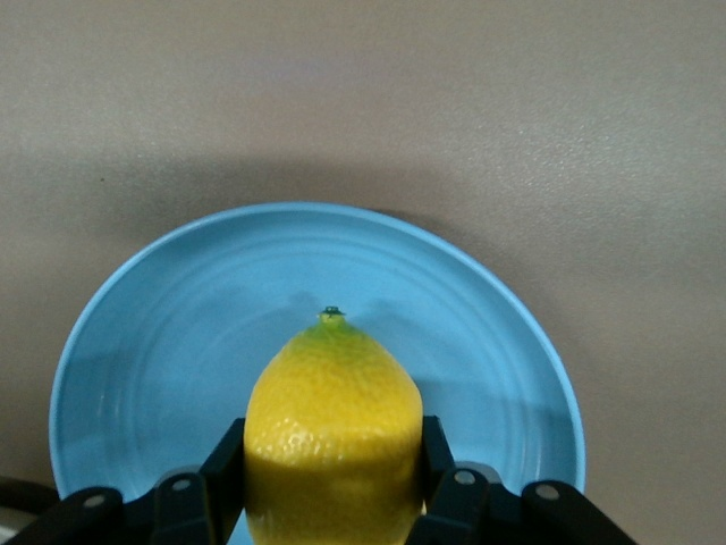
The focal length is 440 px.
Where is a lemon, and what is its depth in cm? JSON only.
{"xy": [336, 411], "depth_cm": 11.6}
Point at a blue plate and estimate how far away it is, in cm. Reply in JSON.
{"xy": [170, 346], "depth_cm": 17.1}
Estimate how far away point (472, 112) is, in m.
0.156
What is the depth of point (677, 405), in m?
0.170
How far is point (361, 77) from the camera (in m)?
0.157
